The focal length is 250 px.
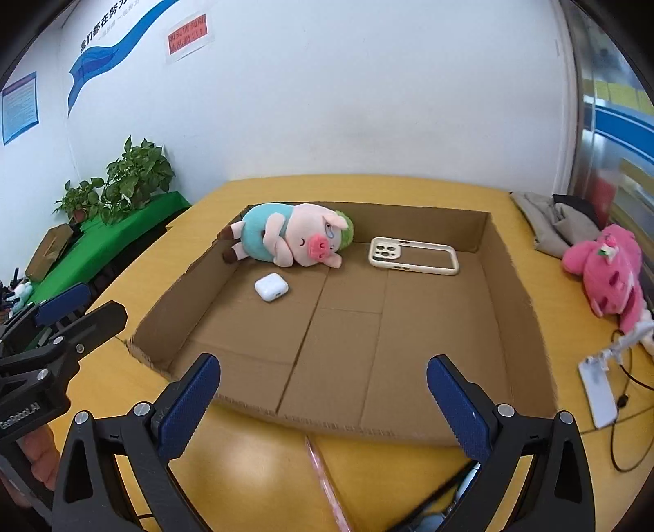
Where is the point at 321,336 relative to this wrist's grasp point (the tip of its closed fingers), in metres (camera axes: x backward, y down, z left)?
(-0.177, 0.029, 0.004)

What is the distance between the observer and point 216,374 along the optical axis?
0.10 metres

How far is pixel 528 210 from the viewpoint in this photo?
47.8 centimetres

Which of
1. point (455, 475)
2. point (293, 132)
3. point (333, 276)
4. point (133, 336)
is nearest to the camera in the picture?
point (455, 475)

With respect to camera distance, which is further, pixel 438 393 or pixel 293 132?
pixel 293 132

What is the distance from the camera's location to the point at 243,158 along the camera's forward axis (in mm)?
873

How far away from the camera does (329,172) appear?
83.4 cm

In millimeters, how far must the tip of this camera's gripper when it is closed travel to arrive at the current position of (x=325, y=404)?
140

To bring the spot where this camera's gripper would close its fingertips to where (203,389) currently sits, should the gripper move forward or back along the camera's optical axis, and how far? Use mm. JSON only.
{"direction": "back", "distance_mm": 42}

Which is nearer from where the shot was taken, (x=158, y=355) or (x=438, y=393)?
(x=438, y=393)

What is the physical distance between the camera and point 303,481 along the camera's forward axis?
18.1cm

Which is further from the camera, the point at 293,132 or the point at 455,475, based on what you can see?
the point at 293,132

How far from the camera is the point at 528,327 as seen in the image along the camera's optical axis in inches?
7.78

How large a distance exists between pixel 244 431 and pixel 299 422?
11.1 centimetres

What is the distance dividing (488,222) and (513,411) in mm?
379

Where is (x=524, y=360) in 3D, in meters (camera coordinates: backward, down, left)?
(-0.193, 0.082, -0.212)

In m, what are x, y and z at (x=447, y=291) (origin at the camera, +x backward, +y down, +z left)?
(-0.339, 0.011, -0.182)

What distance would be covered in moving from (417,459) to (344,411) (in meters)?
0.09

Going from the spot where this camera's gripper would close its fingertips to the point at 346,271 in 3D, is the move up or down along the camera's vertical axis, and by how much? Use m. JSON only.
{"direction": "up", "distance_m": 0.055}

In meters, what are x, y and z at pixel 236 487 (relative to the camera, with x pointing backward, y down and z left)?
(-0.175, 0.200, 0.086)

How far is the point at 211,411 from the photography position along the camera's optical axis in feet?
0.79

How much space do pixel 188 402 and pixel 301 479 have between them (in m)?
0.18

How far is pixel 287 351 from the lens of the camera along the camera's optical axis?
0.29 meters

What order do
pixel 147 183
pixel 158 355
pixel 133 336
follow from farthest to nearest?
pixel 147 183 > pixel 158 355 > pixel 133 336

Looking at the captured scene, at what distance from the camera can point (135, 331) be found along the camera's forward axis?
23.6cm

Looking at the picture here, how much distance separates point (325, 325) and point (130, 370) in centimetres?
31.5

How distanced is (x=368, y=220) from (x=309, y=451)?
1.166 feet
